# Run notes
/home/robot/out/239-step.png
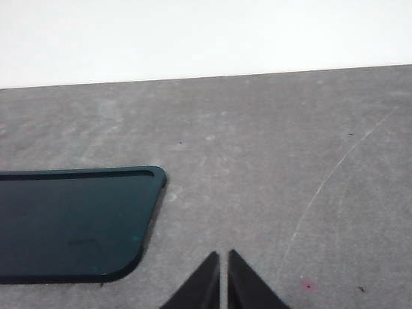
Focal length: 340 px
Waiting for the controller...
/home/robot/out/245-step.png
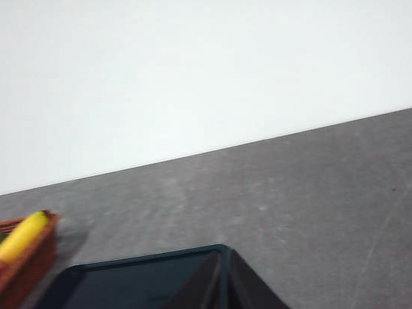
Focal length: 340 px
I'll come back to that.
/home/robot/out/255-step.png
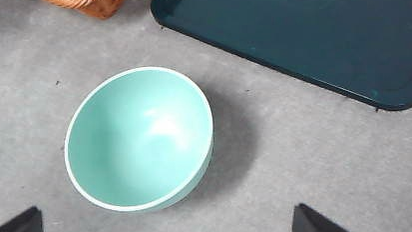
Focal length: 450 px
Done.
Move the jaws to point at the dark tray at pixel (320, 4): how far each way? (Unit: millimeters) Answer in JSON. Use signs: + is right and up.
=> {"right_mm": 138, "up_mm": 15}
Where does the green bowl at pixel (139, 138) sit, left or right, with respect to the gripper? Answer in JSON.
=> {"result": "left"}
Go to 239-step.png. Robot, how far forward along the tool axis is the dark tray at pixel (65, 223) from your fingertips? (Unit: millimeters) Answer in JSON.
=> {"result_mm": 187}
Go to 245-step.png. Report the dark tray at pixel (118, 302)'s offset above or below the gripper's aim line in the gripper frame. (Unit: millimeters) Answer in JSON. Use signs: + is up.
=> {"up_mm": -223}
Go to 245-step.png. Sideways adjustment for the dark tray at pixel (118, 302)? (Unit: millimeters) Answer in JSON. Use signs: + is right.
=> {"right_mm": -129}
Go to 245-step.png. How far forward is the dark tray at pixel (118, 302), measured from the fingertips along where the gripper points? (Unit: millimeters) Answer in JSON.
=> {"result_mm": 237}
